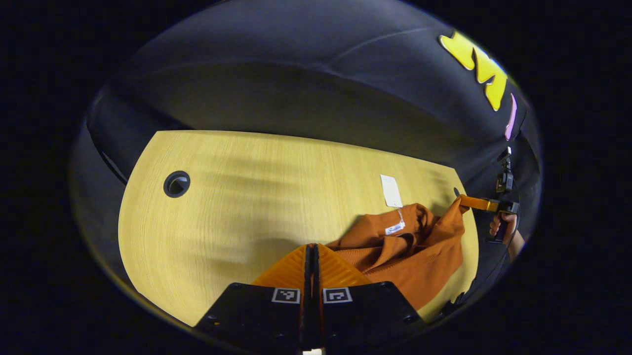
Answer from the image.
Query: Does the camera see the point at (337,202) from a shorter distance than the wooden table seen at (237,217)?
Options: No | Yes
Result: No
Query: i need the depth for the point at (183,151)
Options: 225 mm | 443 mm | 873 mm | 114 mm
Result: 225 mm
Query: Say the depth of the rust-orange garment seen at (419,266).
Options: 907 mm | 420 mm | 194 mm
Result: 194 mm
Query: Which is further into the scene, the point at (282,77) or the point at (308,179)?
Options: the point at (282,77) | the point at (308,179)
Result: the point at (308,179)
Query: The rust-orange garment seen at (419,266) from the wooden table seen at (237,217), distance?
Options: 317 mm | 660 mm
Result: 317 mm
